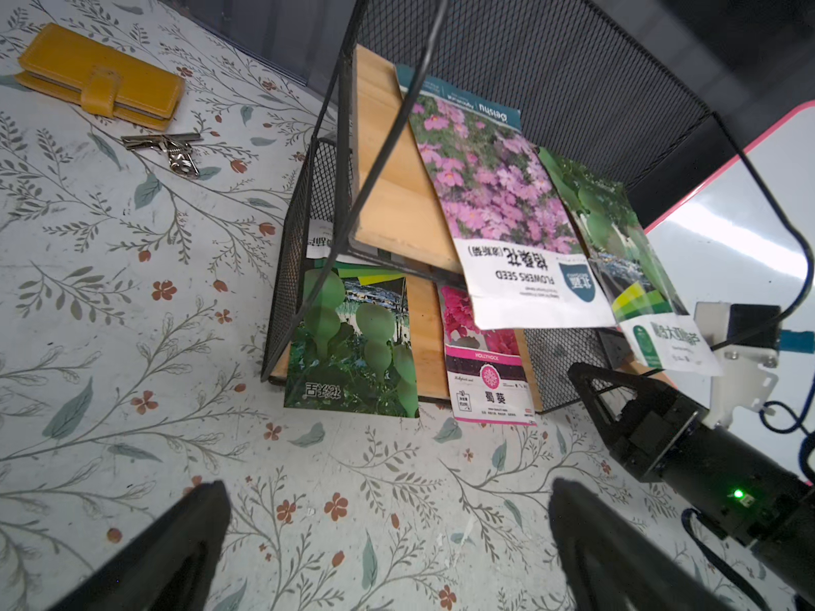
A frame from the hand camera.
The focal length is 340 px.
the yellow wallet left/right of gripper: left
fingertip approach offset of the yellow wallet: 28.4cm
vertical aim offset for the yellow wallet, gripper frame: 12.3cm up
